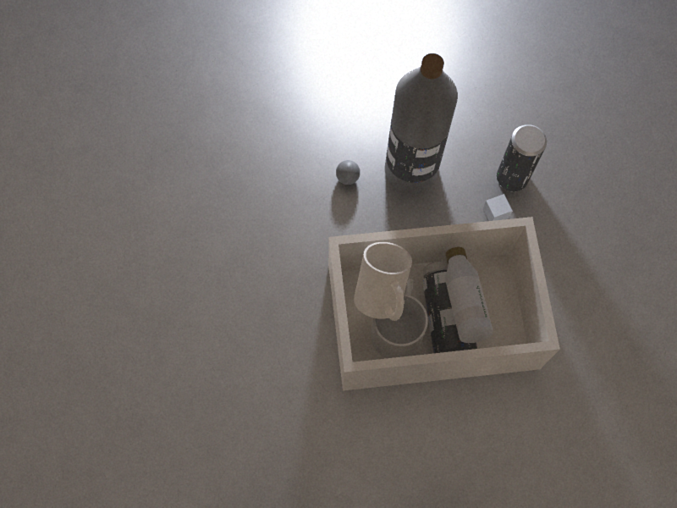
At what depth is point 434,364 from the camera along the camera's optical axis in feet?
3.934

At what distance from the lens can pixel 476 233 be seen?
126.9cm

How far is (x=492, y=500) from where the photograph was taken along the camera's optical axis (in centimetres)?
124.0

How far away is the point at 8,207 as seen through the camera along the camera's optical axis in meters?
1.394

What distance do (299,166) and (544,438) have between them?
0.576m

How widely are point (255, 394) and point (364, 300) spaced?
233 millimetres

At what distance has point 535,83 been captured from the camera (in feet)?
4.884

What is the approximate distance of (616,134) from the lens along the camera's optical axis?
1455 mm

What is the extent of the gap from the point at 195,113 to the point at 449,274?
0.526 meters

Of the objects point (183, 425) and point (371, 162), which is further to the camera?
point (371, 162)

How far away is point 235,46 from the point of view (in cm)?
150.7

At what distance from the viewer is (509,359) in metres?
1.222

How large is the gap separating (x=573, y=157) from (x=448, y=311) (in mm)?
374

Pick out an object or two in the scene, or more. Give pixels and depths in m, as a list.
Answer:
- block (498, 208): 1.369 m
- ball (348, 172): 1.381 m

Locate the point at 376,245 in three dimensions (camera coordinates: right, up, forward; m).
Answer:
(0.052, 0.011, 1.207)

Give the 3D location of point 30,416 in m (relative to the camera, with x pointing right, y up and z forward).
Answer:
(-0.453, -0.238, 1.275)

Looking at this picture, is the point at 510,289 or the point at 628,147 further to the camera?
the point at 628,147

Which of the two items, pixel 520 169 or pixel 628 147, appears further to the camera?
pixel 628 147
